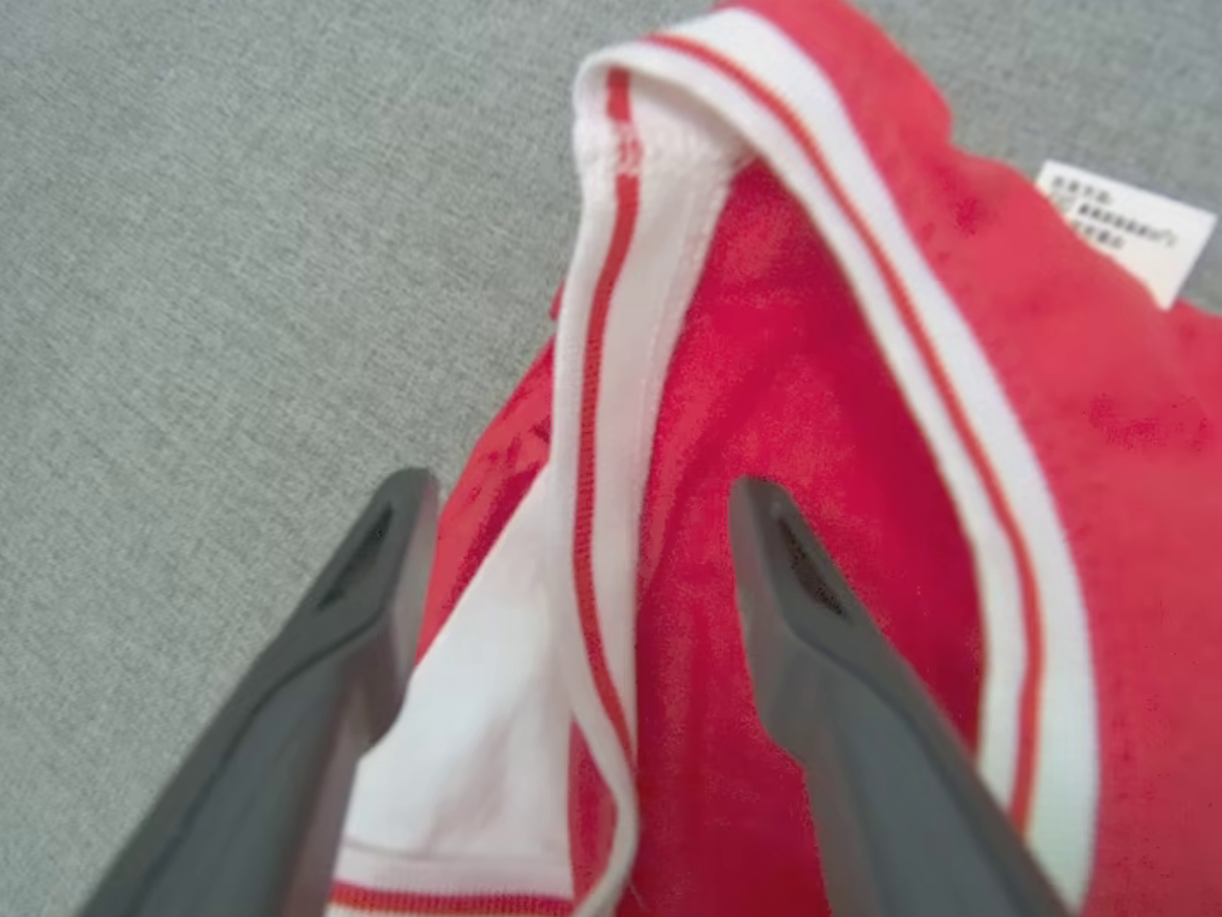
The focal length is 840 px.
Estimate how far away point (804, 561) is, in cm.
9.2
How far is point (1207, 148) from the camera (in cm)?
13.7
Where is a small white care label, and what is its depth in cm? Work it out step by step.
Position in the image: (1147, 230)
Endpoints: (1037, 180), (1195, 263)
Size in the image = √((1195 - 1037)² + (263 - 180)²) = 178 px
Physical size ≈ 2.8 cm
Distance = focal length · physical size / size in the image = 840 · 2.8 / 178 = 13.2 cm
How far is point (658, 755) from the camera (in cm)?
13.1
